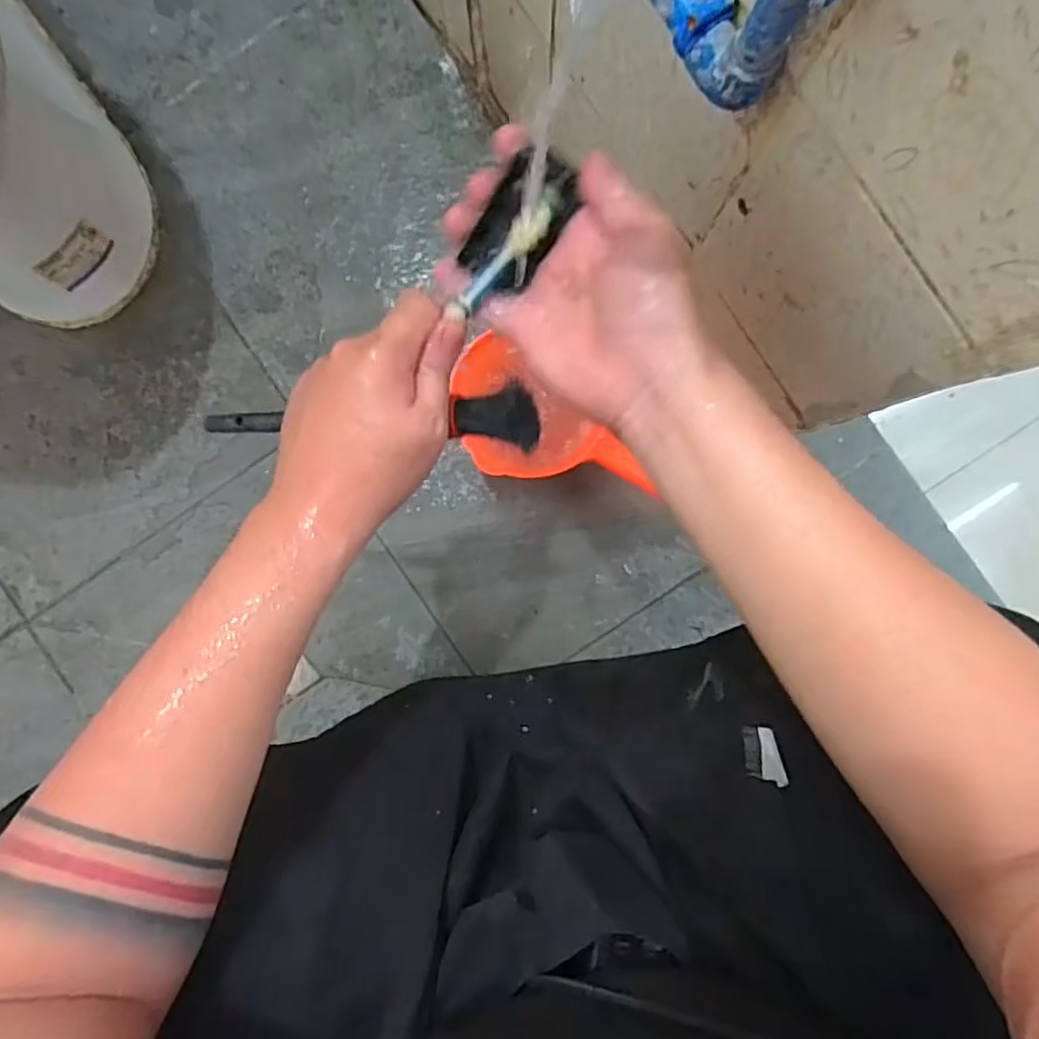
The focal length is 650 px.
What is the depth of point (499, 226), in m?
0.345
